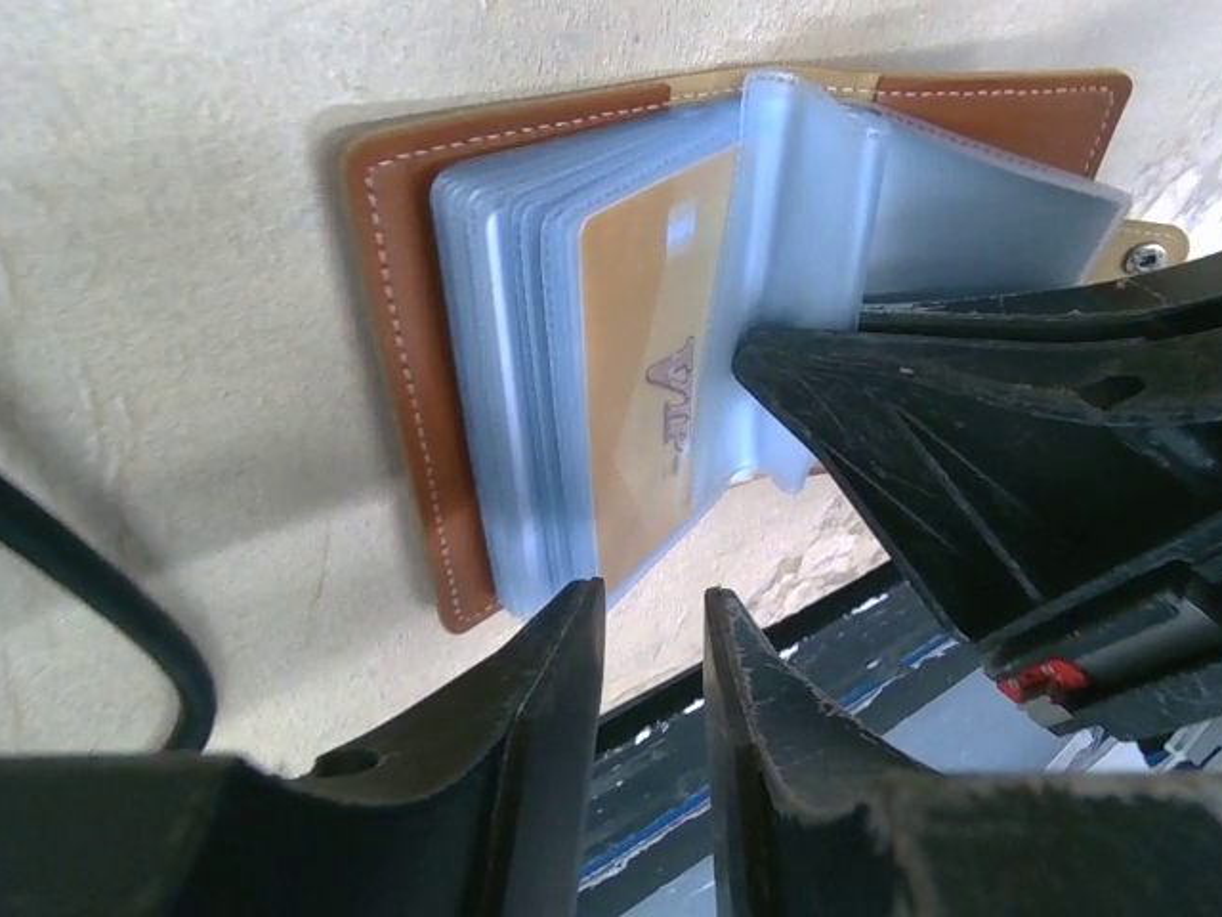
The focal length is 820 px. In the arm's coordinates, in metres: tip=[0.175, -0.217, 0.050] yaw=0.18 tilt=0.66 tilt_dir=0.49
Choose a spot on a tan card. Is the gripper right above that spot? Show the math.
Tan card: at (652, 239)
Where the gripper would land: (590, 533)
Offset right in the image ≈ 0.016 m
Offset up in the image ≈ 0.056 m
Image right, in the arm's axes = (cos(yaw), sin(yaw)) = (cos(0.18), sin(0.18)) = (0.984, 0.179)
Image up, in the arm's axes = (-sin(yaw), cos(yaw)) = (-0.179, 0.984)
Move = offset right × image right + offset up × image up = 0.016 × (0.984, 0.179) + 0.056 × (-0.179, 0.984) = (0.006, 0.058) m
Target = tip + move = (0.175, -0.217) + (0.006, 0.058) = (0.181, -0.159) m
Distance to move = √(0.006² + 0.058²) = 0.058 m
Lined up (within 0.02 m)? 0.058 ≥ 0.02, so no
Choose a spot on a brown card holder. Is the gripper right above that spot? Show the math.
Brown card holder: at (1045, 115)
Where the gripper would land: (590, 533)
Offset right in the image ≈ 0.133 m
Offset up in the image ≈ 0.059 m
Image right, in the arm's axes = (cos(yaw), sin(yaw)) = (cos(0.18), sin(0.18)) = (0.984, 0.179)
Image up, in the arm's axes = (-sin(yaw), cos(yaw)) = (-0.179, 0.984)
Move = offset right × image right + offset up × image up = 0.133 × (0.984, 0.179) + 0.059 × (-0.179, 0.984) = (0.120, 0.082) m
Target = tip + move = (0.175, -0.217) + (0.120, 0.082) = (0.295, -0.135) m
Distance to move = √(0.120² + 0.082²) = 0.145 m
Lined up (within 0.02 m)? 0.145 ≥ 0.02, so no
